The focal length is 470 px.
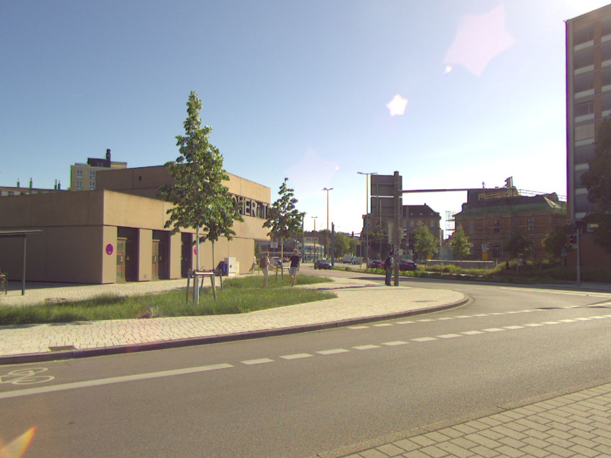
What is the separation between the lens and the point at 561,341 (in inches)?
319

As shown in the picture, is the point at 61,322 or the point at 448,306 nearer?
the point at 61,322

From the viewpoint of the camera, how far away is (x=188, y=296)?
14484 mm

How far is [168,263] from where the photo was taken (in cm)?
2768

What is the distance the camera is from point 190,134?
13750 mm

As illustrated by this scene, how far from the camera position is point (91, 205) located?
73.4ft

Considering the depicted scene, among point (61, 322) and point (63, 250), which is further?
point (63, 250)

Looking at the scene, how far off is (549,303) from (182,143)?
11.8 metres

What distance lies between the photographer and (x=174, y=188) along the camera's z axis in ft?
44.9

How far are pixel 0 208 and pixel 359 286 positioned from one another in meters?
19.9

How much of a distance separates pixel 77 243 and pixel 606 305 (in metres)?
21.8

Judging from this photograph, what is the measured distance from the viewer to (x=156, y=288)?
1865cm

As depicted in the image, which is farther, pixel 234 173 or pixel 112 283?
pixel 234 173

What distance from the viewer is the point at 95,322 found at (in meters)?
9.65

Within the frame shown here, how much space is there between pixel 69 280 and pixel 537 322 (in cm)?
2048

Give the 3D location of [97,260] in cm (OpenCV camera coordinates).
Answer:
(-1036, 147, 2215)

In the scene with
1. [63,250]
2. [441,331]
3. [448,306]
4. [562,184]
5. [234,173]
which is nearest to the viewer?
[441,331]

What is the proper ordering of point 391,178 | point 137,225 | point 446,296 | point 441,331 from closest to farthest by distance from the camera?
point 441,331, point 446,296, point 137,225, point 391,178

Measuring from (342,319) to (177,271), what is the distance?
1998 cm

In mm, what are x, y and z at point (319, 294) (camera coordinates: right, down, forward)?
(483, 2284, 17082)

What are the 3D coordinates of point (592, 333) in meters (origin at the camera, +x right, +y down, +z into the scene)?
(5.07, 1.80, 8.95)

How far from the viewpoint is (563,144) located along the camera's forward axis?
261ft

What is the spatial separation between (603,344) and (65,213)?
22.8 meters
